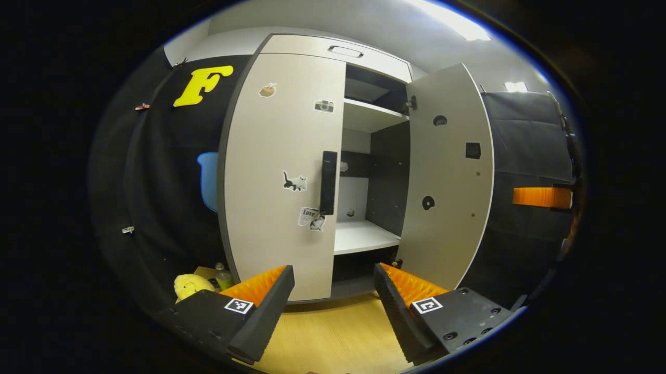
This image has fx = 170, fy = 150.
Input: I need to know which of the point at [461, 187] and the green bottle at [223, 278] is farther from the camera.
Output: green bottle at [223, 278]
Input: Distance of the black vertical handle at [328, 182] from the lens (millimeters)?
Output: 335
Input: Tell me which of the point at [307, 242] and the point at [418, 134] is more distant from the lens.
Output: point at [418, 134]
Input: The point at [444, 282] vs the point at [350, 276]: is the first one farther from the camera? Reply YES or NO.
Output: NO
